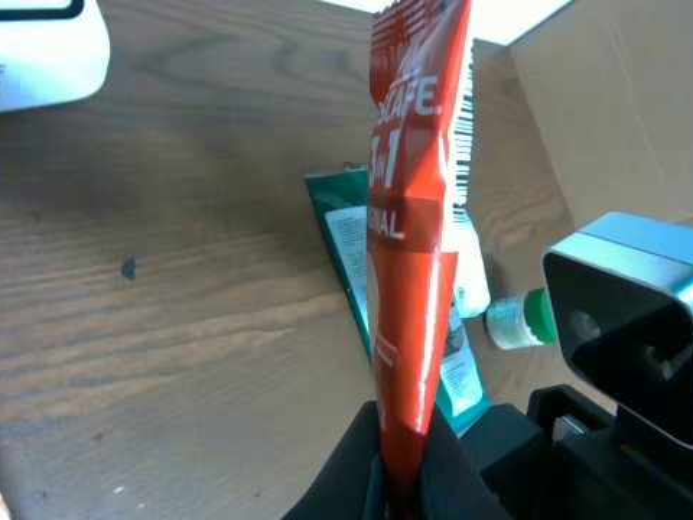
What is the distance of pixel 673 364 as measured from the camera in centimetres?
9.0

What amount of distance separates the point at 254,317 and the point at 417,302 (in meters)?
0.35

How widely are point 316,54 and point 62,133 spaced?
28.4 cm

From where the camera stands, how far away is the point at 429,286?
0.06m

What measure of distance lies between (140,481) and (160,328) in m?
0.10

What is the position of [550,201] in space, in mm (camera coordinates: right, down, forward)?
(362, -104, 799)

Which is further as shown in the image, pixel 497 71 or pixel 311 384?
pixel 497 71

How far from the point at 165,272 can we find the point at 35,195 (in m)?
0.09

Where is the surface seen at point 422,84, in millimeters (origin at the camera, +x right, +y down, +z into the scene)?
(10, -23, 60)

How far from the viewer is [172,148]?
394mm

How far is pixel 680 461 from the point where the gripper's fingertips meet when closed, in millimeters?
84

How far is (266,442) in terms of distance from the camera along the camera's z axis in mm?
372

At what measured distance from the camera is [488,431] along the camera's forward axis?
0.14 meters

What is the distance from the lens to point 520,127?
0.80m

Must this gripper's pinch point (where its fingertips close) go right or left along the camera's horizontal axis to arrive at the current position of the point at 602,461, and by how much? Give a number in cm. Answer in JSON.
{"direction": "right", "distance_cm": 6.1}

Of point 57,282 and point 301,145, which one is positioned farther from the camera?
point 301,145

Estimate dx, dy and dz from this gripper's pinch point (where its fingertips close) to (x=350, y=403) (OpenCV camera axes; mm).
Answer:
(-4, 97, 335)

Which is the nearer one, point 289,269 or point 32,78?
point 32,78

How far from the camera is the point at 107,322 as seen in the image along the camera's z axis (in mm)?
330

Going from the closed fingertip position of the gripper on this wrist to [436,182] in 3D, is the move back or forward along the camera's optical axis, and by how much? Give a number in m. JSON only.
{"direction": "back", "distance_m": 0.037}

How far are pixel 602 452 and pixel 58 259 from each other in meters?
0.33

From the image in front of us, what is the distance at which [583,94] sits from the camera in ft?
2.54

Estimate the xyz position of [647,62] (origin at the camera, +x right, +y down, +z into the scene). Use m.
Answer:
(0.477, -0.314, 0.695)

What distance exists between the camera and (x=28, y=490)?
0.28 metres

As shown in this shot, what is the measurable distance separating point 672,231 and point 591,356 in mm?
37

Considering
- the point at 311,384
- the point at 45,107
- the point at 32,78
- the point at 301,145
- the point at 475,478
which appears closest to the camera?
the point at 475,478

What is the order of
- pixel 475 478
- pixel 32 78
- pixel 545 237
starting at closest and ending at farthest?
pixel 475 478
pixel 32 78
pixel 545 237
